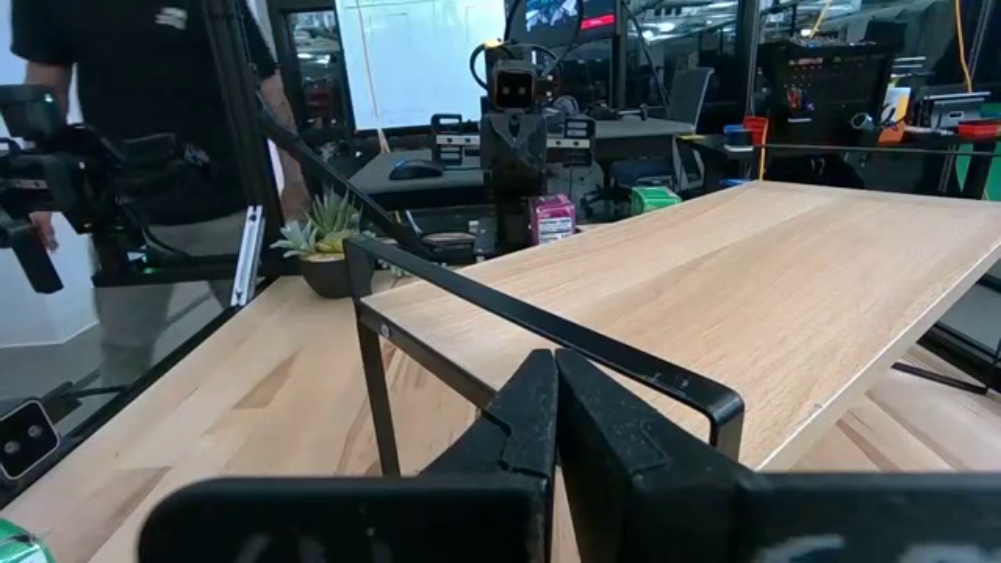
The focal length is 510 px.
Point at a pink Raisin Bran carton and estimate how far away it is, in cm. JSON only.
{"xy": [551, 208], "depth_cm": 55.4}
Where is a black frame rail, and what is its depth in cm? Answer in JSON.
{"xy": [693, 390], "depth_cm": 11.5}
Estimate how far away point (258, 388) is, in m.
0.467
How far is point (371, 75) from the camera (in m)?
3.392
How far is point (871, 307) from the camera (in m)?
0.214
